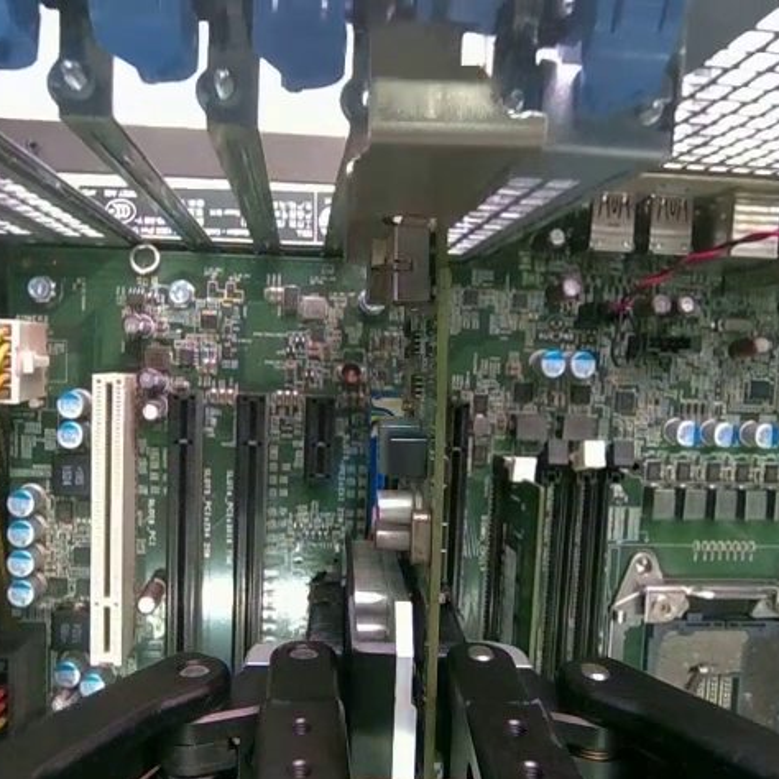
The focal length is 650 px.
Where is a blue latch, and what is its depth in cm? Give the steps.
Position in the image: (296, 32)
Opposite edges: (255, 46), (345, 46)
Apparent size = 345 - 255 = 90 px
Actual size ≈ 1.1 cm
Distance from the camera = focal length * actual size / apparent size = 650 * 1.1 / 90 = 7.9 cm
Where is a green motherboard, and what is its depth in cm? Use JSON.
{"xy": [262, 329], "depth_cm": 20.0}
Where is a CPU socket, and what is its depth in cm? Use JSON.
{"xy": [717, 608], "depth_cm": 21.4}
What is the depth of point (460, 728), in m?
0.090
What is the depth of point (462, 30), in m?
0.086
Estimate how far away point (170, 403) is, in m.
0.192
